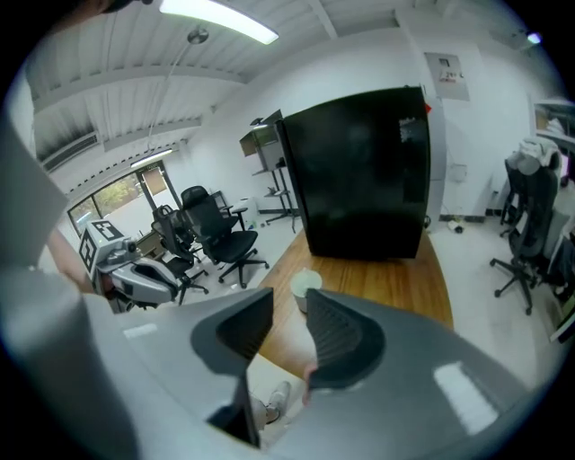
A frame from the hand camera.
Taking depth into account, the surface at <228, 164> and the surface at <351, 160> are 3432 millimetres apart.
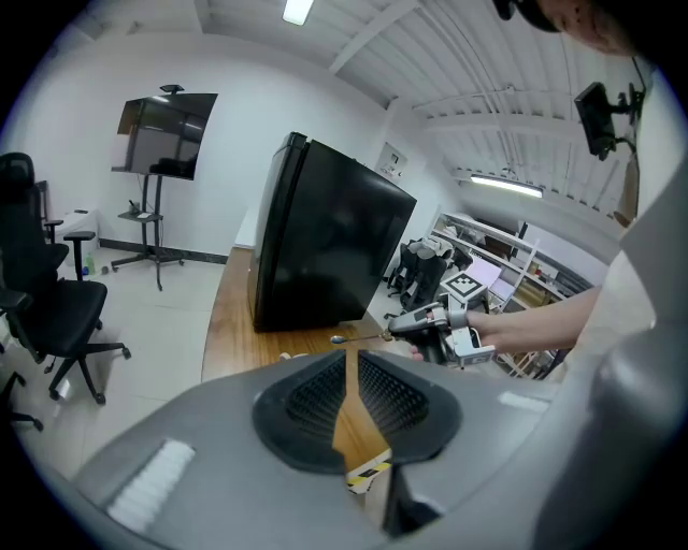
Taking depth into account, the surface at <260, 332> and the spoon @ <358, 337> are 323 millimetres apart.
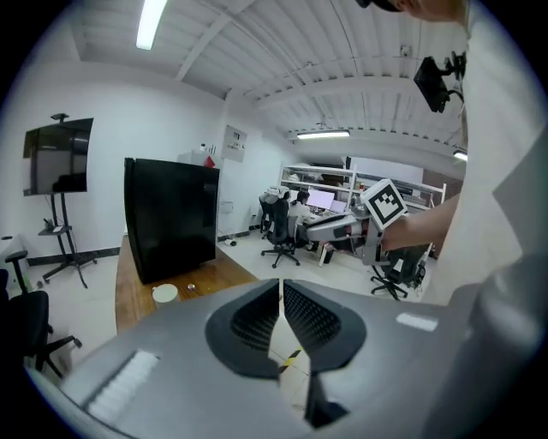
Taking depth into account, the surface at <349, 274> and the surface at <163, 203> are 2510 millimetres apart.
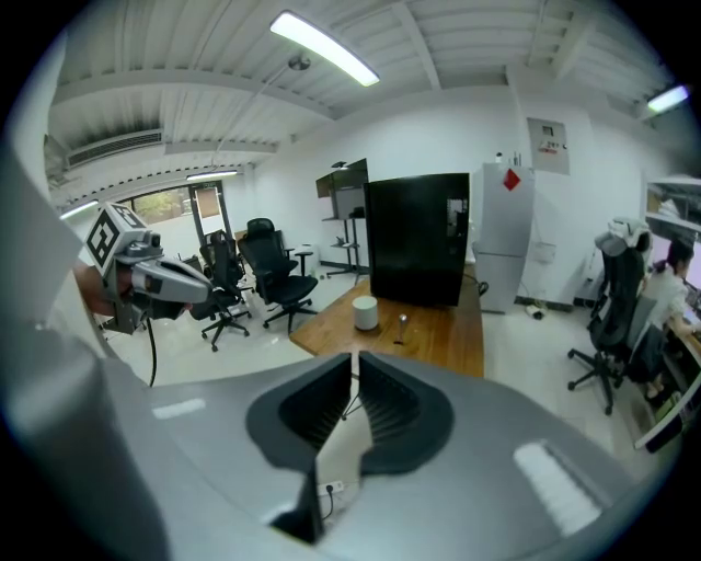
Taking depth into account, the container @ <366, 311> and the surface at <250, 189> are 5415 millimetres apart.
